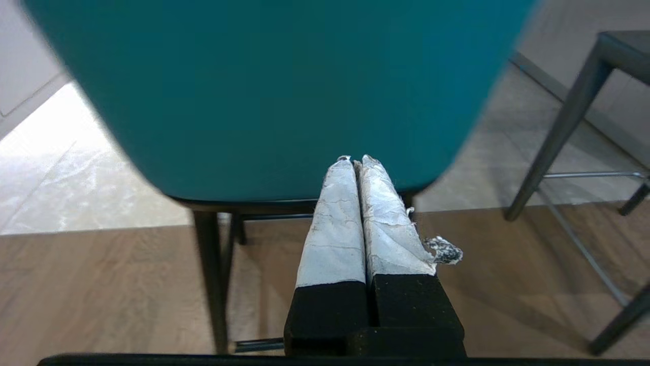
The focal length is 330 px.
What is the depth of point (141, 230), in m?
1.015
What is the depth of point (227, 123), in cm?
25.4
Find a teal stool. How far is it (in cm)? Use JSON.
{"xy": [242, 89], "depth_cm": 23.1}
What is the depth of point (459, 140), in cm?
31.8
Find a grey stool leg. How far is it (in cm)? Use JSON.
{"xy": [596, 69], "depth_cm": 70.3}
